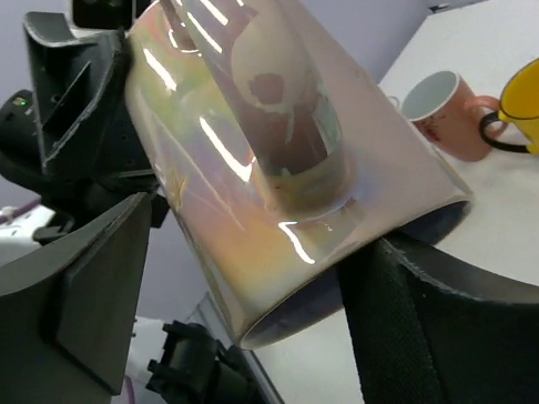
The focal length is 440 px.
Query: Where would the pink patterned mug at (443,107) land, bottom or top, once the image is given a quarter-turn clockwise? Format: JSON
Result: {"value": "bottom"}
Query: Panning which way, right or left, would be sensible if you want the pink patterned mug at (443,107) centred in the shot? Format: JSON
Result: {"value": "right"}
